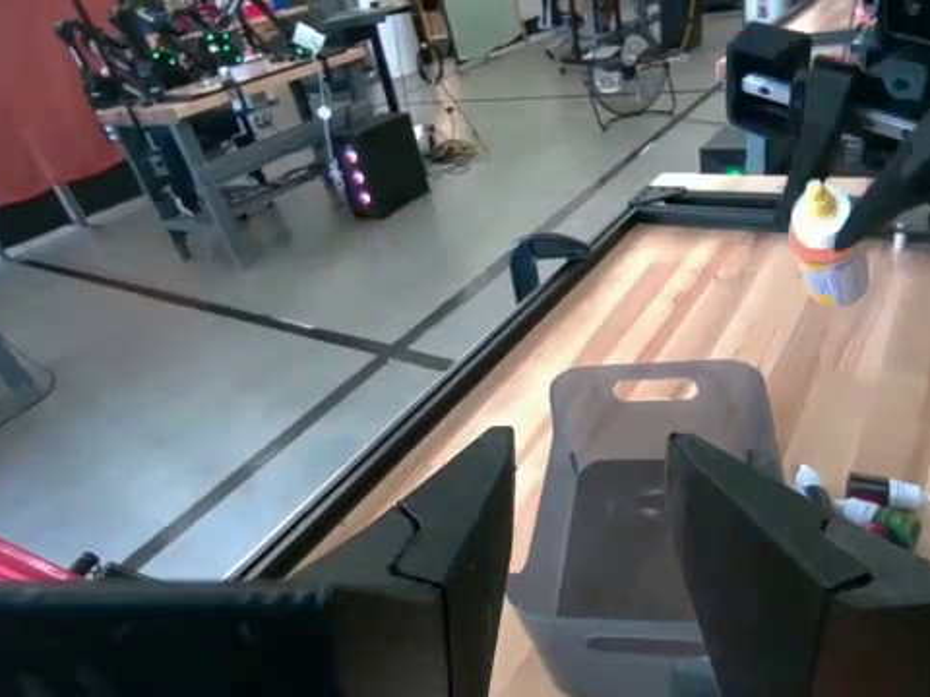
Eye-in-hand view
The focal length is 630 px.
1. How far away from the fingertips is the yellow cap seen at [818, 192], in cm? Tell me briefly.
About 23.3 centimetres.
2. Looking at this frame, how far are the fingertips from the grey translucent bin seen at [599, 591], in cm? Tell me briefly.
roughly 29.6 centimetres
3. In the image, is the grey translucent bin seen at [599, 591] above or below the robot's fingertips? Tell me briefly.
In the image, the grey translucent bin seen at [599, 591] is below the robot's fingertips.
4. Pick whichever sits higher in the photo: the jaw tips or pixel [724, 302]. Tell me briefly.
Pixel [724, 302] is higher in the photo.
